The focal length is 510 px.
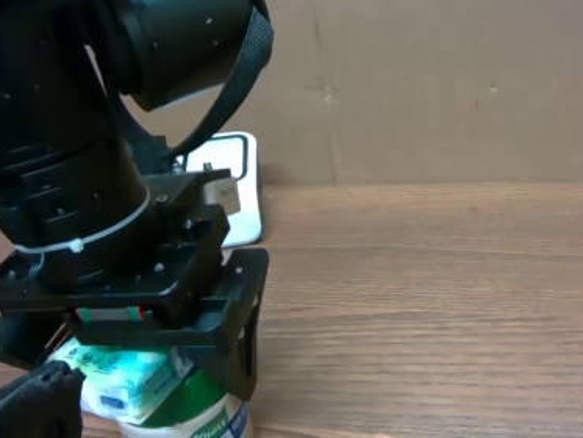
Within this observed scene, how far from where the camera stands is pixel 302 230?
555mm

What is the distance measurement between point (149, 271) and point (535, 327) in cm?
28.3

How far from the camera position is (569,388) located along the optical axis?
1.004 feet

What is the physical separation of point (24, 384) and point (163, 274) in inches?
5.13

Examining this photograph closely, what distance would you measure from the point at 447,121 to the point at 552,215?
16.1 cm

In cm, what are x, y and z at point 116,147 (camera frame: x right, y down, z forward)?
(-6.9, -2.9, 21.1)

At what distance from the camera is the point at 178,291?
21.0cm

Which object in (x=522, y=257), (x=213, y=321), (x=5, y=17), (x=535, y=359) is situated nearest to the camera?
(x=5, y=17)

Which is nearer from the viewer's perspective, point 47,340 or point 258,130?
point 47,340

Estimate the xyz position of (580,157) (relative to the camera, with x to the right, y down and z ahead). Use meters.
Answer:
(0.332, -0.071, 0.546)

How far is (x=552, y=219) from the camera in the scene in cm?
49.1

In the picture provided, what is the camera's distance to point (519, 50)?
518mm

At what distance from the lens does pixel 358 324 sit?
1.310 feet

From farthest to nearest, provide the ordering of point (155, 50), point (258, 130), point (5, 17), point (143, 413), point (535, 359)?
point (258, 130), point (535, 359), point (143, 413), point (155, 50), point (5, 17)

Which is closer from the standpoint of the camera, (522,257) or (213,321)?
(213,321)

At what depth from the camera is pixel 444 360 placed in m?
0.35

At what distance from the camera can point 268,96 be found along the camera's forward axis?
0.63 m

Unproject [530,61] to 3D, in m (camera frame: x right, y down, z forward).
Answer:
(0.260, -0.171, 0.519)

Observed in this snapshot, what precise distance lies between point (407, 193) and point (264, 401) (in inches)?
13.29

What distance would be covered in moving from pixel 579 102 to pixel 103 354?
1.721ft

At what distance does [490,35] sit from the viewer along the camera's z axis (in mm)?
521

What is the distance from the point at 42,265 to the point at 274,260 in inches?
12.08

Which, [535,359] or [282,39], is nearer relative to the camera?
[535,359]
